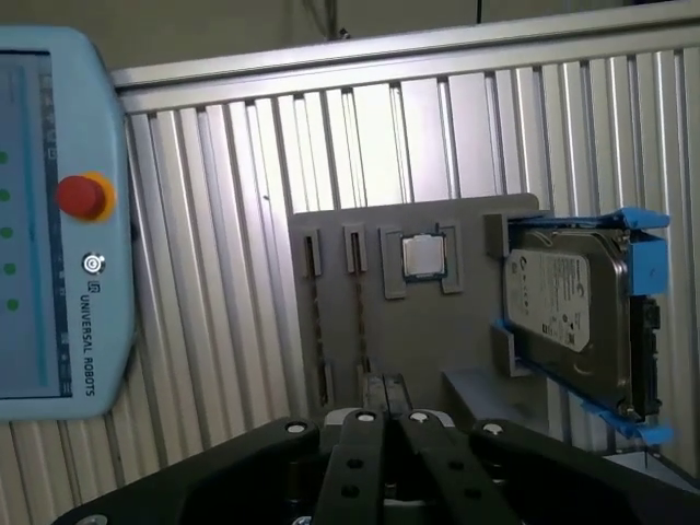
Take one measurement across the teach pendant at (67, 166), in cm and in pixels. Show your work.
Physical size ≈ 29.3 cm
Endpoints: (67, 27), (67, 419)
Apparent size = 419 − 27 = 392 px
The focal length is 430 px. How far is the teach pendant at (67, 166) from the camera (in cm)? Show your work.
Distance from the camera = focal length × physical size ÷ apparent size = 430 × 29.3 ÷ 392 = 32.1 cm
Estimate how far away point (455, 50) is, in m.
0.35
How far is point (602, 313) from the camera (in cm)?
23.1
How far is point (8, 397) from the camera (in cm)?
33.7
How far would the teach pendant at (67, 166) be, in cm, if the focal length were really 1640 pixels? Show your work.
Distance from the camera = focal length × physical size ÷ apparent size = 1640 × 29.3 ÷ 392 = 122.6 cm
